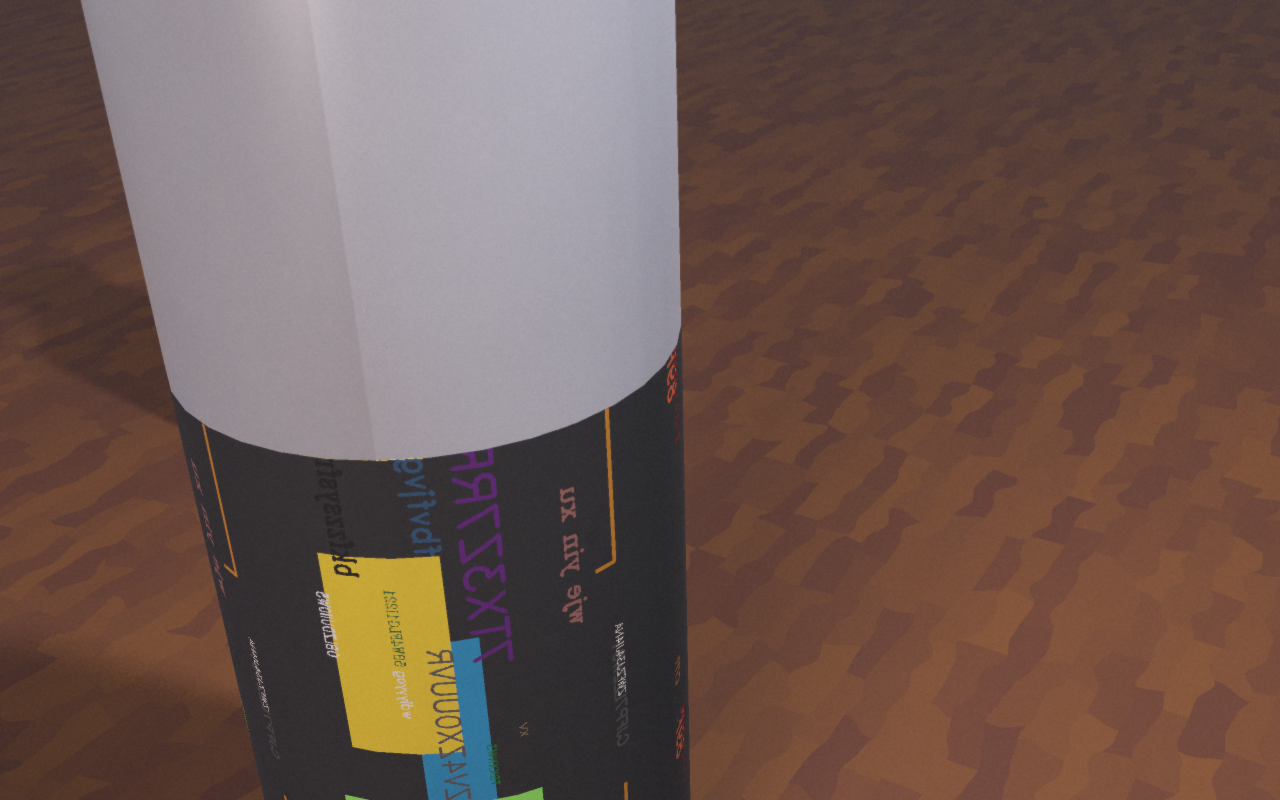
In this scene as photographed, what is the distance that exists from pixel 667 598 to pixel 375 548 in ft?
0.196

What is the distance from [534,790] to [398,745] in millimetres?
26

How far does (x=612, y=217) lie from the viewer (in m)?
0.193

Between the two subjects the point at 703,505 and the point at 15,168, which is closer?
the point at 703,505

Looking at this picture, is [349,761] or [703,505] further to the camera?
[703,505]

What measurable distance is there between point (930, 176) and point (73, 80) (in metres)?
0.634

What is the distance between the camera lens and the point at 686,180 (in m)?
0.749

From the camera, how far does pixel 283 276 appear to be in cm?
18.2

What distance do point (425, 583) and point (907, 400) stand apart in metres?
0.345

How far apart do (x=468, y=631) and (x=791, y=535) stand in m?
0.245

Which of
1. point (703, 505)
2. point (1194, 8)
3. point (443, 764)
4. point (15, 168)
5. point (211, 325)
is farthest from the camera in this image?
point (1194, 8)

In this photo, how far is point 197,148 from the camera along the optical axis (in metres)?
0.177

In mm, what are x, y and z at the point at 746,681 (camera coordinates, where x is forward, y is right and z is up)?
(381, 30, -80)

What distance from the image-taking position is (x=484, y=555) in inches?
8.05

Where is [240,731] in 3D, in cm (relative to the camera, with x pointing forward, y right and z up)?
(36.9, -11.1, -9.2)

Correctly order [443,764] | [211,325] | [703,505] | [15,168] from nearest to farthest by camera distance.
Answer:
[211,325]
[443,764]
[703,505]
[15,168]

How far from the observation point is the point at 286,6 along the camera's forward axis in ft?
0.535

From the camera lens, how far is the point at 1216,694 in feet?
1.214

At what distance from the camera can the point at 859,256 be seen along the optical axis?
0.647 metres

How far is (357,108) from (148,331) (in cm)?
46.7

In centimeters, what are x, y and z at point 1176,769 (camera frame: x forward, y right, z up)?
(34.6, 13.9, -9.6)

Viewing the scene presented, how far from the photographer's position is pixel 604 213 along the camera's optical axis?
191 mm
